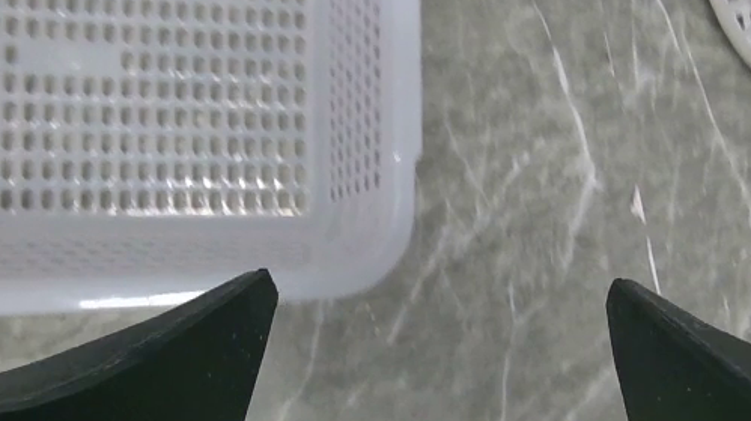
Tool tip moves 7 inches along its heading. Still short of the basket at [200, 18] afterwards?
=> Yes.
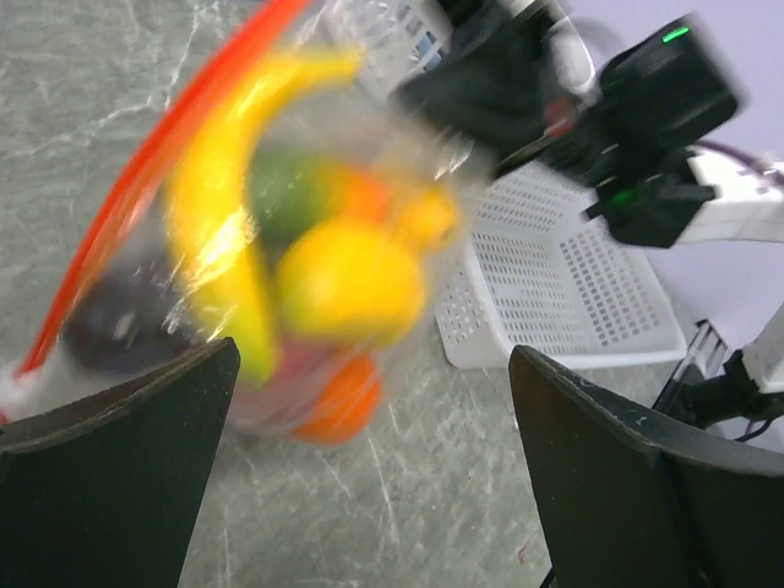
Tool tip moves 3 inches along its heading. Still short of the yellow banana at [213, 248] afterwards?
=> No.
